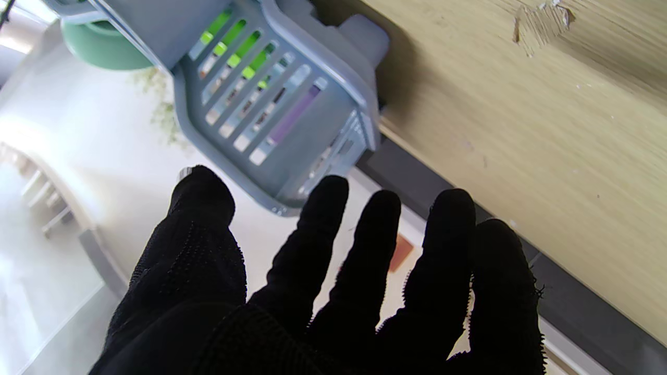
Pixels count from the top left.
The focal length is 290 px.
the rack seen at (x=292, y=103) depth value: 26 cm
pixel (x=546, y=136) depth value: 22 cm
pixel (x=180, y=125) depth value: 26 cm
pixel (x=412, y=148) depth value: 55 cm
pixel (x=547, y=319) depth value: 52 cm
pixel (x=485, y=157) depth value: 34 cm
